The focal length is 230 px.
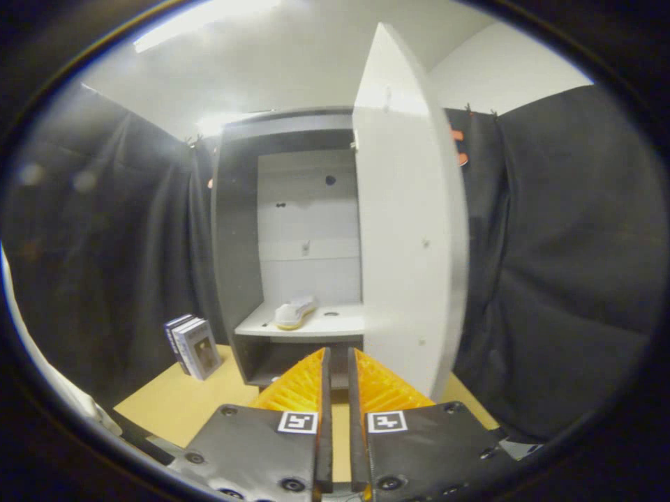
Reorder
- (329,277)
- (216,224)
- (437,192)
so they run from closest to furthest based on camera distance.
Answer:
(437,192) → (216,224) → (329,277)

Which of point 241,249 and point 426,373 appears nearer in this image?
point 426,373

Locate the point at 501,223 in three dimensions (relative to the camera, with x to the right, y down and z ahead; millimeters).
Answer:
(772, -158, 857)

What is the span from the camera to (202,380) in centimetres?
62.4

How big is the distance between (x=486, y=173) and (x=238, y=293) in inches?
44.76

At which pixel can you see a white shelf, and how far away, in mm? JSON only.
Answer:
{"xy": [323, 324], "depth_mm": 553}

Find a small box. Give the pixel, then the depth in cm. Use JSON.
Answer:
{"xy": [192, 345], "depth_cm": 62.3}

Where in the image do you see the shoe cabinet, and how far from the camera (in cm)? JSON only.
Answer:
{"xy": [288, 237], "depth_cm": 77.9}

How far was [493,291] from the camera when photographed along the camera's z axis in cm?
91.1

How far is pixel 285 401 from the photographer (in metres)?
0.079

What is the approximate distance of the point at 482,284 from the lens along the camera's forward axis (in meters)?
0.909

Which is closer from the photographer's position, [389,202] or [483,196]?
[389,202]

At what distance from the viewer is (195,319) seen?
722 millimetres

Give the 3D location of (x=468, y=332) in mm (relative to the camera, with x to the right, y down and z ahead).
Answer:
(692, 479, 971)

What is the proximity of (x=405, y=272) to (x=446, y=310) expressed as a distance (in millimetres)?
88

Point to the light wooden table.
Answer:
[183, 405]

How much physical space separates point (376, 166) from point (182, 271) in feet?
3.426

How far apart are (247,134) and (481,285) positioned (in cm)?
114.4

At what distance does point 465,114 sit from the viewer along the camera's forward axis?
0.834 meters

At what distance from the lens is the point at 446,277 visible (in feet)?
0.445

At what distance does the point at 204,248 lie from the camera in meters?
0.985
